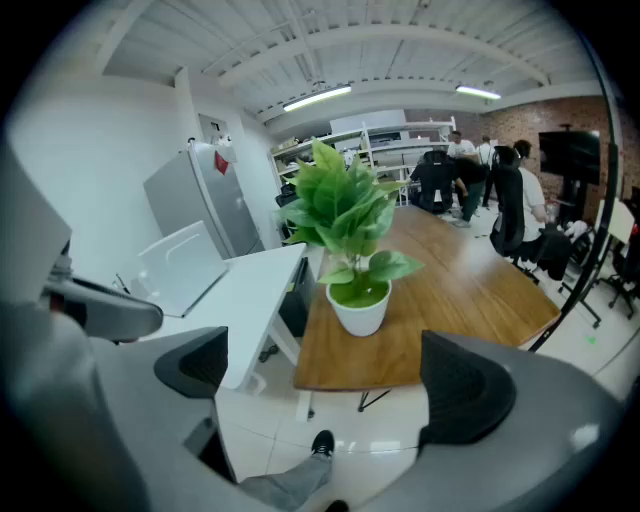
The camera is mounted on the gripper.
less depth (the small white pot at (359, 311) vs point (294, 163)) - The small white pot at (359, 311).
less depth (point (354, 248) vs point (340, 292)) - Point (354, 248).
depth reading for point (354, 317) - 0.220 metres.
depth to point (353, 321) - 0.228 metres.
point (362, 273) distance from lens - 0.224 metres.
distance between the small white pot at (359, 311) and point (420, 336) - 0.132 metres.
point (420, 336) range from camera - 0.217 metres.
